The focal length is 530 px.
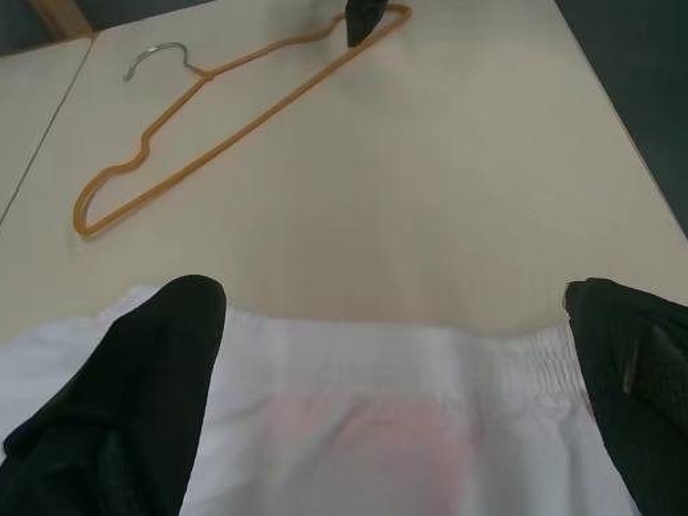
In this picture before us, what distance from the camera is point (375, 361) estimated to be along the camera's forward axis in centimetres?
19.8

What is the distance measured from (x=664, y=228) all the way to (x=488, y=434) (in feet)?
0.409

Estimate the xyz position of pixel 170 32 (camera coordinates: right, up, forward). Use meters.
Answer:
(-0.148, 0.193, 0.444)

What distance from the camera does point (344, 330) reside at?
20.7 cm

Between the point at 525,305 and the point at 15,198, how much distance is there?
1.082 ft

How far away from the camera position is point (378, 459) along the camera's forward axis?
7.02 inches

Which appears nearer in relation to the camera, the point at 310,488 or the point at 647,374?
the point at 647,374

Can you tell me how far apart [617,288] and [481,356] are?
0.368 ft

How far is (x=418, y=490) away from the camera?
170 mm

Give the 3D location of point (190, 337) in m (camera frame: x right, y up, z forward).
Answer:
(-0.024, -0.013, 0.082)

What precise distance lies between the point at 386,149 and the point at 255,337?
0.135 meters

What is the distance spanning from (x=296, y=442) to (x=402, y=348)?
5.2 centimetres

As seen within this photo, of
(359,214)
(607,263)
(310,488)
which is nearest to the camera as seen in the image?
(310,488)

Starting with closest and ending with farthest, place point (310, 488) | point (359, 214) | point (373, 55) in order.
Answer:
point (310, 488)
point (359, 214)
point (373, 55)

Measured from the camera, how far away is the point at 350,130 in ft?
1.009

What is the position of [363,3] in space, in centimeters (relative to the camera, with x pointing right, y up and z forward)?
(1.2, 15.2, 30.8)

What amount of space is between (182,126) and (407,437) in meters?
0.262

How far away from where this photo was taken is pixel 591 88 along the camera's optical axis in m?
0.288

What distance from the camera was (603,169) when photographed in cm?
24.9

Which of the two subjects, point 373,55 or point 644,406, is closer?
point 644,406

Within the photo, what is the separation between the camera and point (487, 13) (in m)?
0.354

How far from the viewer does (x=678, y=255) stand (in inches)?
8.37

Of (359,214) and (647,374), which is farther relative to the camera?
(359,214)
